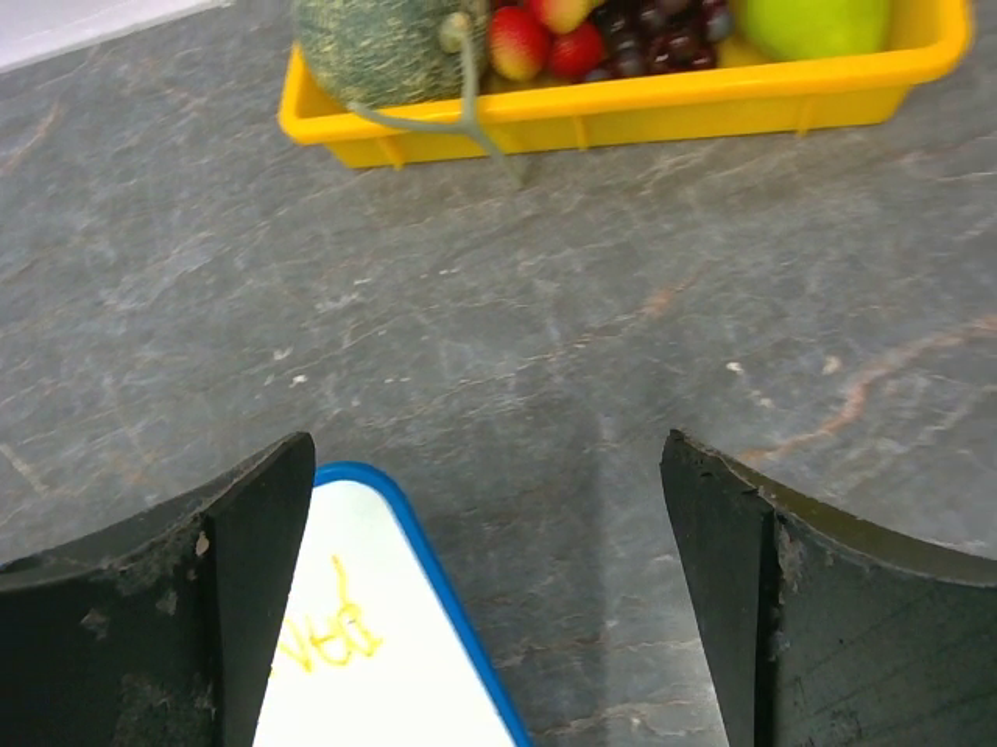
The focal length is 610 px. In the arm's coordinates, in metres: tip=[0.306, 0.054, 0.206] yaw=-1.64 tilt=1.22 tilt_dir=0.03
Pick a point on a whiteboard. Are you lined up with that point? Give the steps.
Whiteboard: at (379, 657)
Spot straight below the gripper: (585, 519)
Error right in the picture ≈ -0.072 m
Error up in the picture ≈ -0.059 m
Picture right, in the arm's axes = (cos(yaw), sin(yaw)) = (cos(-1.64), sin(-1.64)) = (-0.069, -0.998)
Picture up, in the arm's axes = (-sin(yaw), cos(yaw)) = (0.998, -0.069)
Move = error right × picture right + error up × picture up = -0.072 × (-0.069, -0.998) + (-0.059) × (0.998, -0.069) = (-0.054, 0.076) m
New position = tip + move = (0.306, 0.054) + (-0.054, 0.076) = (0.252, 0.130) m
Distance to move = √((-0.054)² + 0.076²) = 0.093 m
Lined up (within 0.02 m)? 0.093 ≥ 0.02, so no
